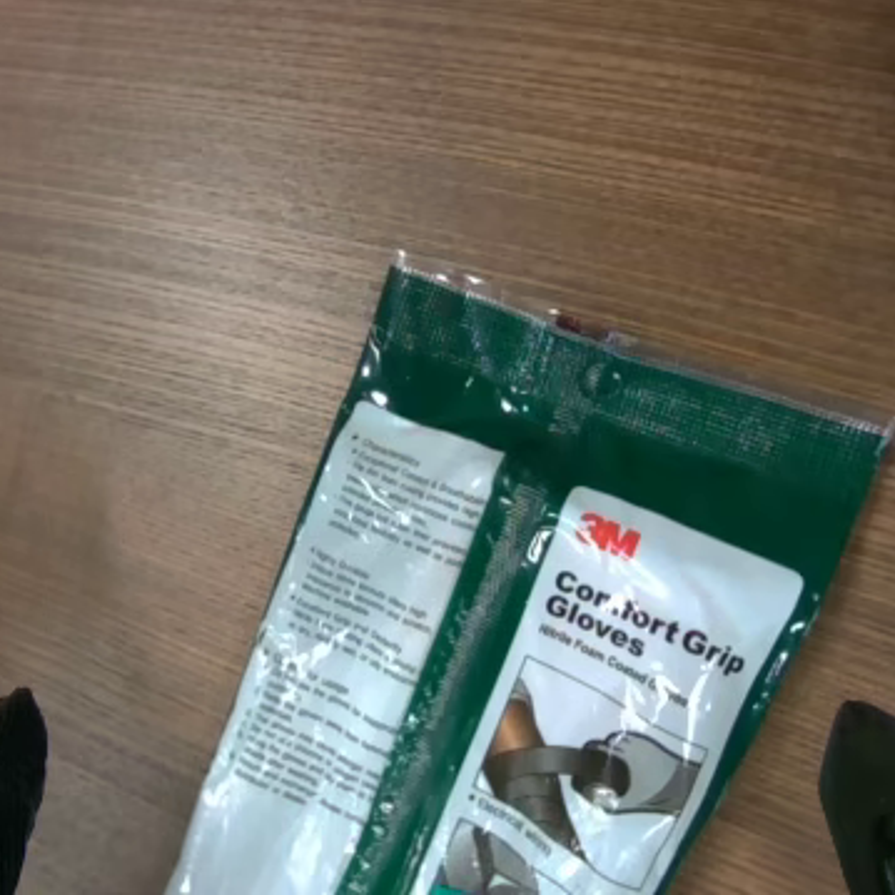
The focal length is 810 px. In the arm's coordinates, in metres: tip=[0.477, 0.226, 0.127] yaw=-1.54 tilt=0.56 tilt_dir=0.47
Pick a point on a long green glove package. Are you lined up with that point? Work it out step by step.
Long green glove package: pixel (577, 519)
Where the gripper would land: (555, 612)
Offset right in the image ≈ 0.006 m
Offset up in the image ≈ 0.025 m
Image right, in the arm's axes = (cos(yaw), sin(yaw)) = (cos(-1.54), sin(-1.54)) = (0.031, -1.000)
Image up, in the arm's axes = (-sin(yaw), cos(yaw)) = (1.000, 0.031)
Move = offset right × image right + offset up × image up = 0.006 × (0.031, -1.000) + 0.025 × (1.000, 0.031) = (0.025, -0.005) m
Goal = tip + move = (0.477, 0.226) + (0.025, -0.005) = (0.502, 0.221) m
Length of the move = √(0.025² + (-0.005)²) = 0.025 m
Lined up (within 0.02 m)? 0.025 ≥ 0.02, so no
